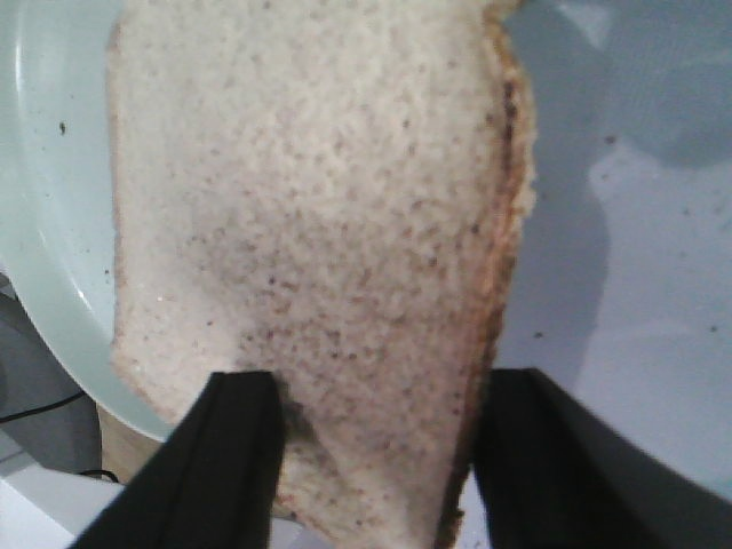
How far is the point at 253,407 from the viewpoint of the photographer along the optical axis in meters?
0.105

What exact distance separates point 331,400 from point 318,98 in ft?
0.193

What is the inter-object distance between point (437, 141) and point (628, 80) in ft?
0.142

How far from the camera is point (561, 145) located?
11.6cm

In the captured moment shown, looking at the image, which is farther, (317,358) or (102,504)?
(102,504)

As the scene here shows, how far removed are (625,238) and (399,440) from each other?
59 millimetres

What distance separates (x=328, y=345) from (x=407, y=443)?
0.93 inches

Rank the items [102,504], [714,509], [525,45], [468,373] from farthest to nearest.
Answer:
[102,504]
[525,45]
[468,373]
[714,509]

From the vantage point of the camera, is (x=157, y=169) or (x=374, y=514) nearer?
(x=374, y=514)

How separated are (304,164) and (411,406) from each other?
4.9cm

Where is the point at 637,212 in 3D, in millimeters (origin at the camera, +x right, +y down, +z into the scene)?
(53, -10, 110)

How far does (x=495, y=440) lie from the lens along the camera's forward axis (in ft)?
0.316

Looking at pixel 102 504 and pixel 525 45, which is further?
pixel 102 504

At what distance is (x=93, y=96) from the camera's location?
195mm

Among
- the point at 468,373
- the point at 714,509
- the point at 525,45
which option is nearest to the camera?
the point at 714,509

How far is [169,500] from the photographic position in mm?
82

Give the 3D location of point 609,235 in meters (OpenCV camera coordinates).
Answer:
(0.050, -0.005, 0.114)

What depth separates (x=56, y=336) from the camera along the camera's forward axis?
216 millimetres

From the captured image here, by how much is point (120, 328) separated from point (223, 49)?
0.084 m

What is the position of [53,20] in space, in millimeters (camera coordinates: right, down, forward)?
(-108, -84, 199)

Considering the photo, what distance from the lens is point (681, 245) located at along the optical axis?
0.351ft

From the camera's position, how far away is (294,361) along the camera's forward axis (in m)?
0.118

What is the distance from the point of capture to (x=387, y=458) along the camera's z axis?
0.108 meters
